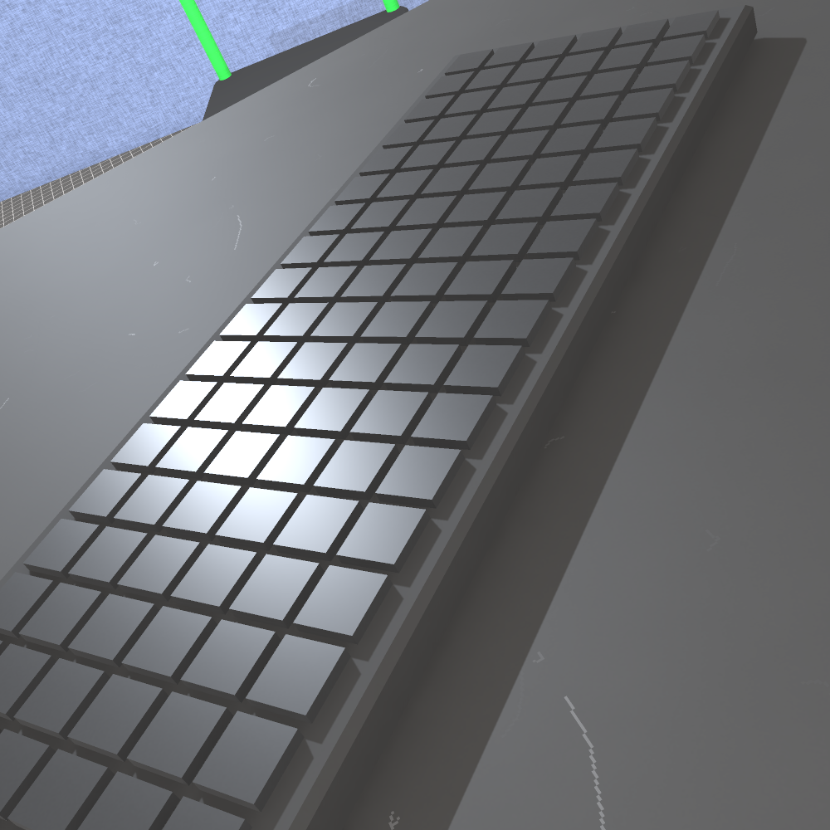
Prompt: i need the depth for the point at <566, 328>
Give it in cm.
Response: 26.6cm

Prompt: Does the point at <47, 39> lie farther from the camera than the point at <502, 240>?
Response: yep

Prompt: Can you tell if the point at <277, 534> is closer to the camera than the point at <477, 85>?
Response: yep

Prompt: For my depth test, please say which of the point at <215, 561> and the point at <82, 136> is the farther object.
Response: the point at <82, 136>

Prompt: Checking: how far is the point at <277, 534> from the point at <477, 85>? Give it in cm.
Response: 23.1cm

